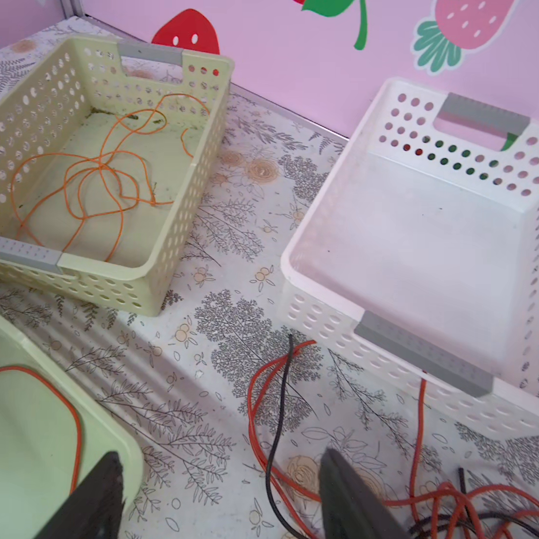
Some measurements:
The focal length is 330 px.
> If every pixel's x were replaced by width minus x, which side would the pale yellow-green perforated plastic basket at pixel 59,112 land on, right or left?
right
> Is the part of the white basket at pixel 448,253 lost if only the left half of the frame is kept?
yes
